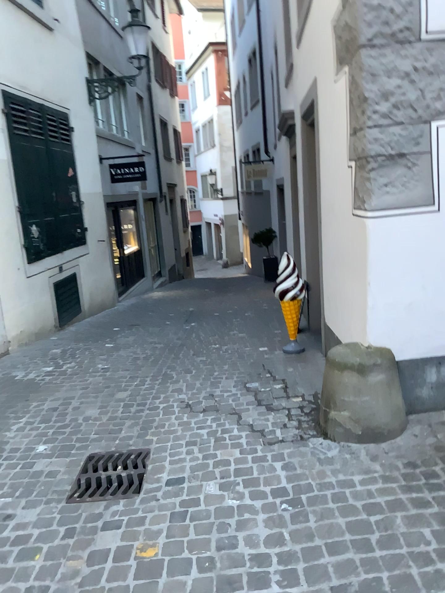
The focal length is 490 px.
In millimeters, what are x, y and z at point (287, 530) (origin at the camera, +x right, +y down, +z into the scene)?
(262, 958, 1969)

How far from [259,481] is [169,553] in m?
0.57

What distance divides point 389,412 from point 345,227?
46.9 inches

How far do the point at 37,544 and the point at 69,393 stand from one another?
6.02 feet

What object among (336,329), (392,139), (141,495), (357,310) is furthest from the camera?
(336,329)

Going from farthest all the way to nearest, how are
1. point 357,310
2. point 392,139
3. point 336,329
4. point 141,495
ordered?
point 336,329
point 357,310
point 392,139
point 141,495

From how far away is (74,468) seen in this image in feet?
8.99

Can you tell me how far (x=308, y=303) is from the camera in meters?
4.80

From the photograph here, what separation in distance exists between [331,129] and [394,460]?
1.99 m

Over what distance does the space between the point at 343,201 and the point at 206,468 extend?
1847 mm

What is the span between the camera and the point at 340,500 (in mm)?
2111

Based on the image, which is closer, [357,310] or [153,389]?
[357,310]

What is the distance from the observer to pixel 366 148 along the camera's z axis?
102 inches

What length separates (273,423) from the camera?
296cm

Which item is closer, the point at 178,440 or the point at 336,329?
the point at 178,440

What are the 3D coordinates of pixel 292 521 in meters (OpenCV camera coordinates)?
(0.29, 0.95, 2.02)

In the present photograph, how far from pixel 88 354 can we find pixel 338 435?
3.02m

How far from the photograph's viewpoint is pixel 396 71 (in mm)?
2514

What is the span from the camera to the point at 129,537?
2076mm

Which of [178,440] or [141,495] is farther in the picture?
[178,440]

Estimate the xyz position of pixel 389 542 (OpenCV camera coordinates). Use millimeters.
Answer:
(621, 933, 1829)

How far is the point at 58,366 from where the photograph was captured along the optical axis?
4633 millimetres

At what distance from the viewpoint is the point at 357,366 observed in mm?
2619
